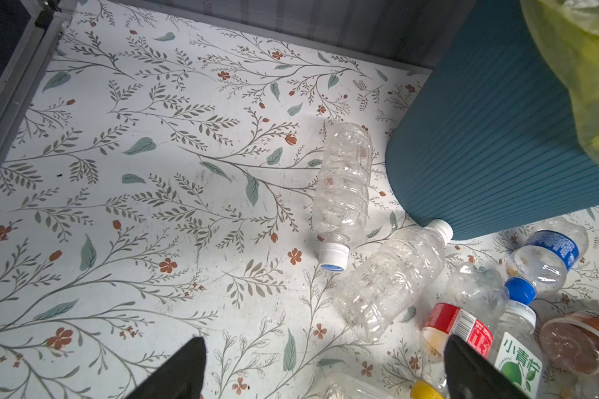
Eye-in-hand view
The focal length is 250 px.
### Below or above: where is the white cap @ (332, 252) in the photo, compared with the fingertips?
The white cap @ (332, 252) appears above the fingertips in the photo.

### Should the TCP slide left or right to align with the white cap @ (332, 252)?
Hmm, right.

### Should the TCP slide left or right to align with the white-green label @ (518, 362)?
Hmm, right.

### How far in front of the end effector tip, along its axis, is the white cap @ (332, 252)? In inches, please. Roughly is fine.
About 6 in along the axis.

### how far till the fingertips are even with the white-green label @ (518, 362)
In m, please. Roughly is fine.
Around 0.10 m forward.

